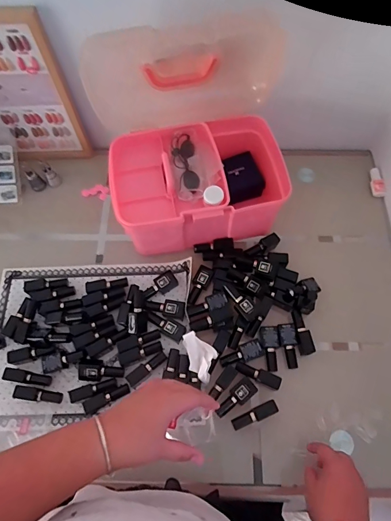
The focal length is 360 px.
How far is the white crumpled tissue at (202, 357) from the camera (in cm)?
62.4
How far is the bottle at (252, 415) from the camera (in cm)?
60.1
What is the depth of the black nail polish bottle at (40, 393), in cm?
62.0
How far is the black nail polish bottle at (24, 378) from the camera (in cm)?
62.9
